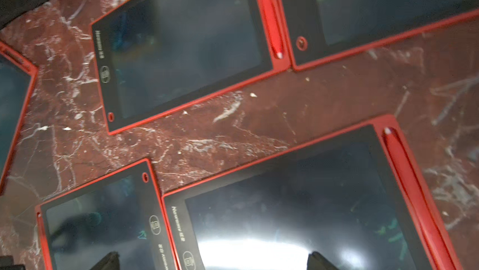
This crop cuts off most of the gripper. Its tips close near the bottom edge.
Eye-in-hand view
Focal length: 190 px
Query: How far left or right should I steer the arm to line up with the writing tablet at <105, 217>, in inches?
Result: Left: 5.5 inches.
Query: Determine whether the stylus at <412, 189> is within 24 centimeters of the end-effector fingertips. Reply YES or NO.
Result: YES.
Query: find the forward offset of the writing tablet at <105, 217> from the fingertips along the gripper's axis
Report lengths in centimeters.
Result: 12.0 centimeters.
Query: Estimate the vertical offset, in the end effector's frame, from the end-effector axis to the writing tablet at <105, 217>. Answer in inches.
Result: Down: 3.5 inches.
